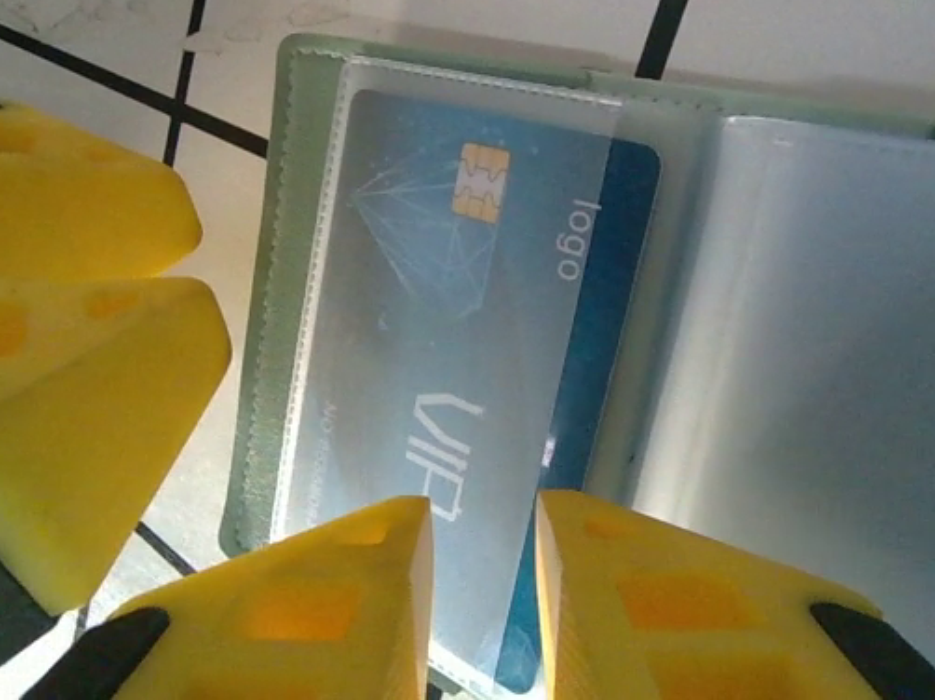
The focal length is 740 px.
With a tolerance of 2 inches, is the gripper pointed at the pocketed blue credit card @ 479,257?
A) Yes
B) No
A
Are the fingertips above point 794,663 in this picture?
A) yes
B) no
A
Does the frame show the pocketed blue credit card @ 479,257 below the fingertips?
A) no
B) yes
A
